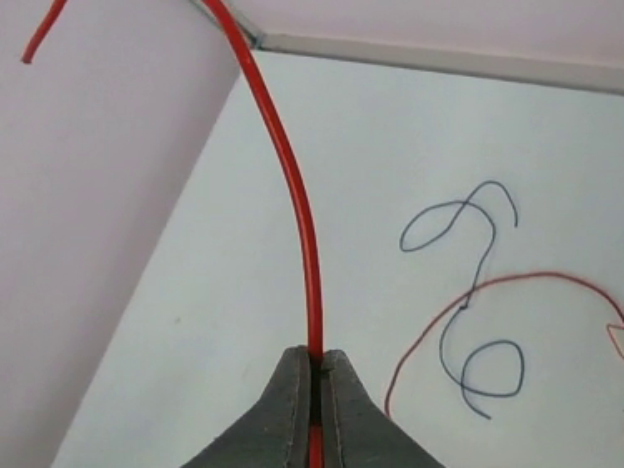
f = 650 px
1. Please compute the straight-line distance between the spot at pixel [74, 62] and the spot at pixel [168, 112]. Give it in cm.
Around 14.9 cm, point to point.
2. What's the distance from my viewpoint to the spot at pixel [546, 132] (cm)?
62.7 cm.
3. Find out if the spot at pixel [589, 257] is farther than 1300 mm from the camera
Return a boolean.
false
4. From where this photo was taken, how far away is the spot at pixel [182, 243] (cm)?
I'd say 86.3 cm.
